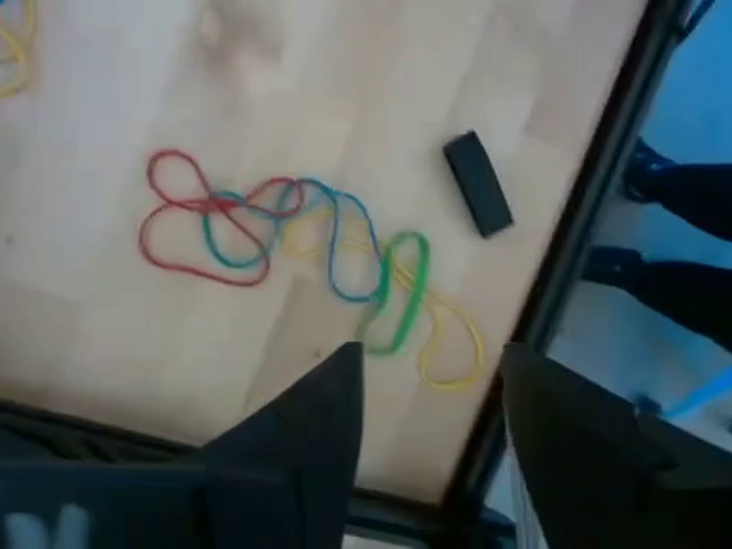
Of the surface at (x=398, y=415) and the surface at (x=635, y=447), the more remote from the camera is the surface at (x=398, y=415).
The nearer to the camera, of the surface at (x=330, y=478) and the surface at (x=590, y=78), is the surface at (x=330, y=478).
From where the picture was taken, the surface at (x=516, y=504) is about 27 cm away.
